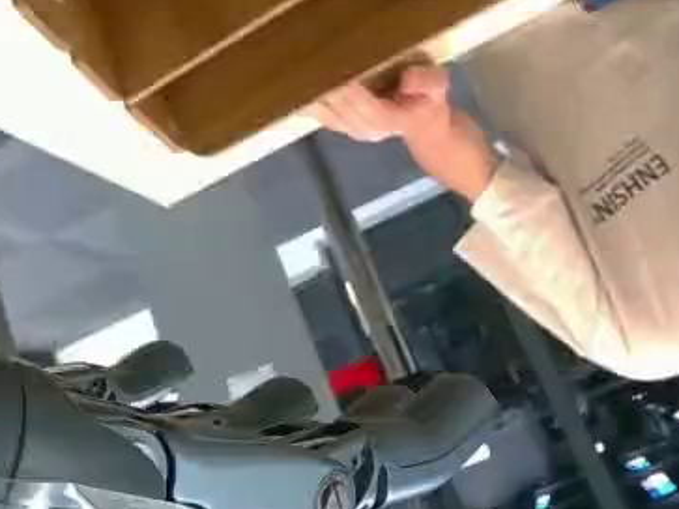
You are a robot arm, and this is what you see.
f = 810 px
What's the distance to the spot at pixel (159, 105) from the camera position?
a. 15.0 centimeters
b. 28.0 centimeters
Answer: b. 28.0 centimeters
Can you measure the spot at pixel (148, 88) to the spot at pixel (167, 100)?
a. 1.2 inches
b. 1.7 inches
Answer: a. 1.2 inches
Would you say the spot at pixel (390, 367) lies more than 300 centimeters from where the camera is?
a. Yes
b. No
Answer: b. No
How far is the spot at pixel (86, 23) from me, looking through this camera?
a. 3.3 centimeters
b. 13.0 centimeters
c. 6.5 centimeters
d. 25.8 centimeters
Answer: d. 25.8 centimeters
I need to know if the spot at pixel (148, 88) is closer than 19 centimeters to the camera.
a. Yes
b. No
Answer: b. No
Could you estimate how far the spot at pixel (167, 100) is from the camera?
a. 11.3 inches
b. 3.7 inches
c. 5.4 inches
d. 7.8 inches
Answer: a. 11.3 inches
